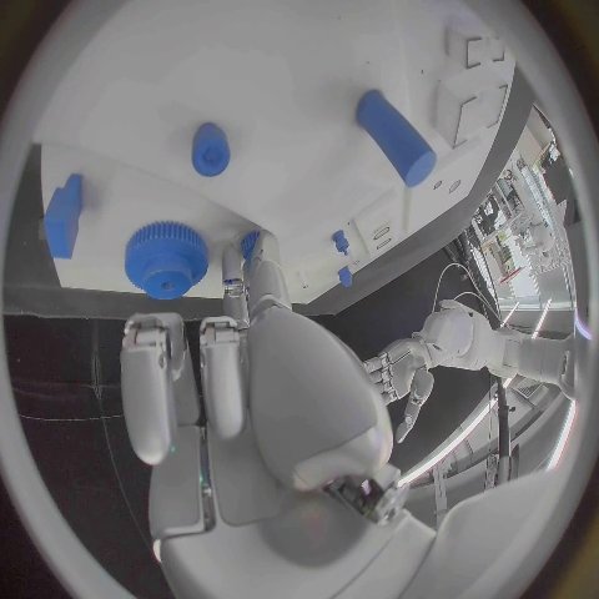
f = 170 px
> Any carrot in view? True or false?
False.
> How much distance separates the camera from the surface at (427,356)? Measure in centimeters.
26.3cm.
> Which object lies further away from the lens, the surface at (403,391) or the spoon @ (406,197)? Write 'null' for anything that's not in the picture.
null
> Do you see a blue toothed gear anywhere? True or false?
True.
